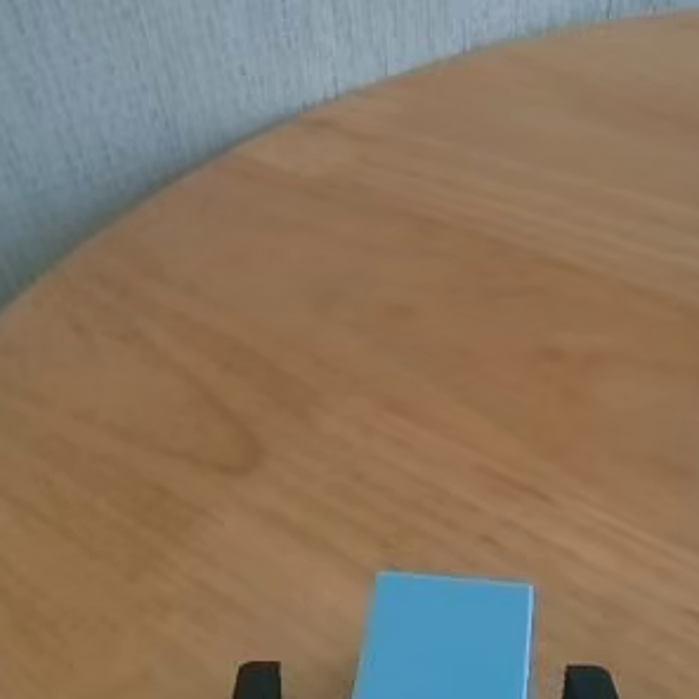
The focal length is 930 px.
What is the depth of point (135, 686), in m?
0.20
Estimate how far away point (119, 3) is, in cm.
29.7
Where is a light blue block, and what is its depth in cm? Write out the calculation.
Pixel: (445, 678)
Opposite edges: (357, 676), (531, 691)
Apparent size = sqrt((531 - 357)**2 + (691 - 676)**2) = 175 px
Real size ~ 3.0 cm
Distance = focal length * real size / apparent size = 930 * 3.0 / 175 = 15.9 cm
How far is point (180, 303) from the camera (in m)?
0.28
